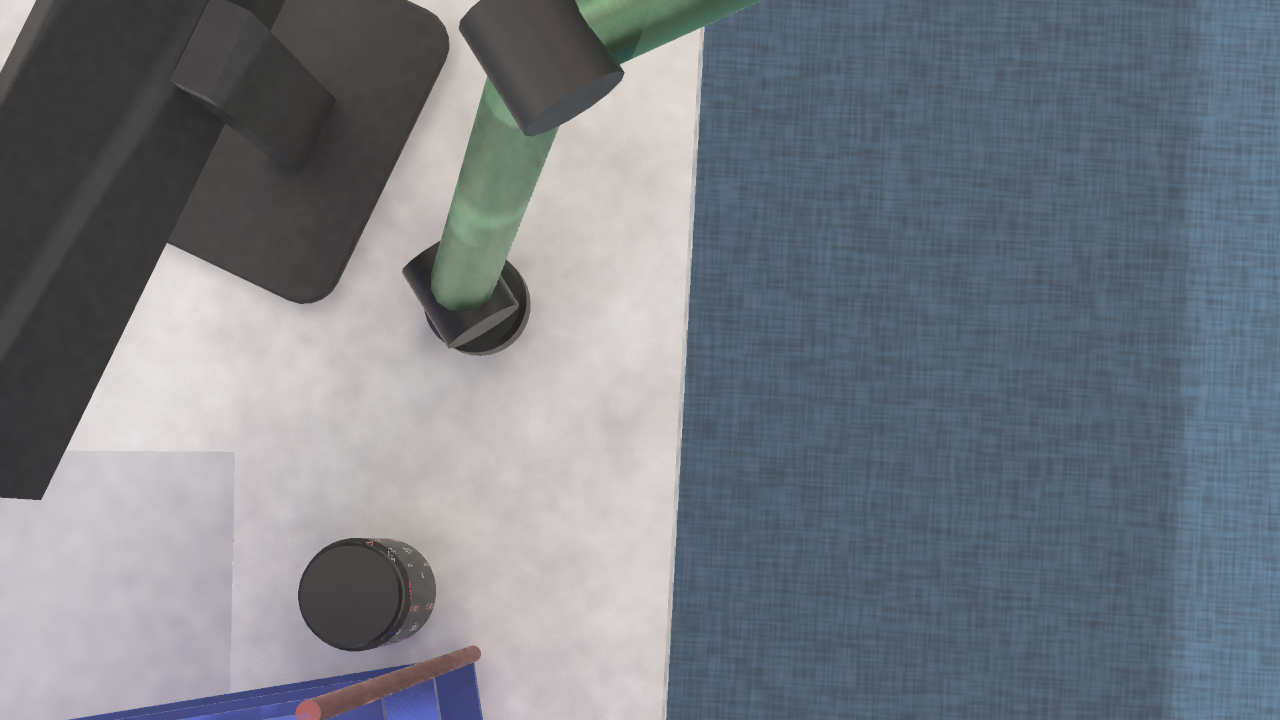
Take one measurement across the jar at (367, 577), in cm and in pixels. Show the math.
True size ≈ 6.8 cm
Endpoints: (367, 538), (367, 649)
Size in the image = 649 - 538 = 111 px
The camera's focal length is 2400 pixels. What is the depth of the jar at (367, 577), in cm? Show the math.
Depth = focal length × true size / size in the image = 2400 × 6.8 / 111 = 147.0 cm
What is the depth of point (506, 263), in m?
1.597
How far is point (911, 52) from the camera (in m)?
2.353
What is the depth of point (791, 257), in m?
2.344
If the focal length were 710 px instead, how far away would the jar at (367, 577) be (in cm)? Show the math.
Depth = focal length × true size / size in the image = 710 × 6.8 / 111 = 43.5 cm
